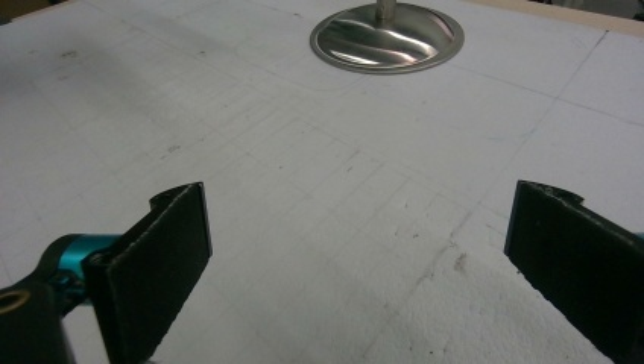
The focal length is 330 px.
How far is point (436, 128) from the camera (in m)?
0.228
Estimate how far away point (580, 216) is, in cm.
7.3
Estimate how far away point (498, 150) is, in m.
0.210
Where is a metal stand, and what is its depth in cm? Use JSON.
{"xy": [385, 37], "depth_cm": 30.4}
